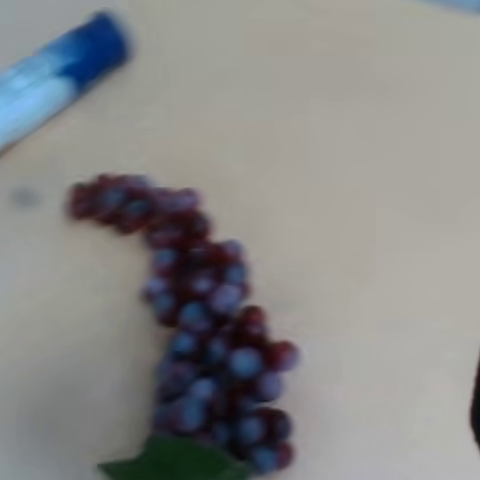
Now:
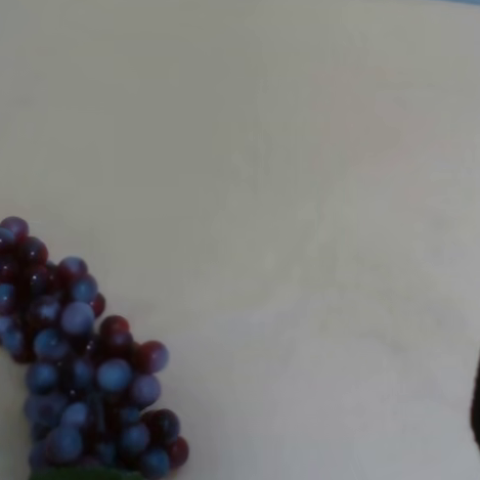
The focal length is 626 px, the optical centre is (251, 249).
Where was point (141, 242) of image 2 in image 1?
[298, 241]
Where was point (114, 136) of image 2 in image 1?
[296, 134]
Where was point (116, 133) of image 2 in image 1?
[299, 131]
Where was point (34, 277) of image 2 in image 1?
[195, 250]
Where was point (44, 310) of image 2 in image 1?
[198, 283]
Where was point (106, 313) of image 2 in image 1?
[250, 302]
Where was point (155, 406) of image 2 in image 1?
[273, 404]
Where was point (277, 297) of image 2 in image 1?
[421, 333]
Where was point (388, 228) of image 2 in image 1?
out of view
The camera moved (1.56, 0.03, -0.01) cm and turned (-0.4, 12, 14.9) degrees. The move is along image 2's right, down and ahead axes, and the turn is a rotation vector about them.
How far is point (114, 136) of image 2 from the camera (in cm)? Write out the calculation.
Match in image 1: (296, 134)
Lens distortion: small
With the camera's turn undone = (296, 134) rotated by (0.4, -12, -14.9) degrees = (133, 137)
Parallax in x = 133 - 114 = 19 px
Pixels from centre = 133 - 251 = -118 px
Depth = (focal length * move right - pixels from centre * move ahead) / parallax = (626 * 1.56 - (-118) * (-0.01)) / 19 = (976.56 - 1.18) / 19 = 975.38 / 19 = 51.3 cm
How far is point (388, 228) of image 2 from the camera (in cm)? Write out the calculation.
Match in image 1: out of view, so can't triangulate
Depth ~ 45.4 cm
